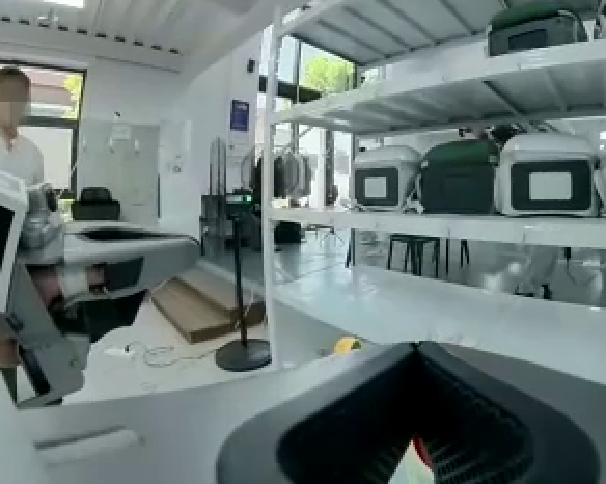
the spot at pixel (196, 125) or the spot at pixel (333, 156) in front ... The spot at pixel (196, 125).
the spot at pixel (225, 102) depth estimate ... 4.48 meters.
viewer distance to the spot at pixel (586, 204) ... 0.60 meters.
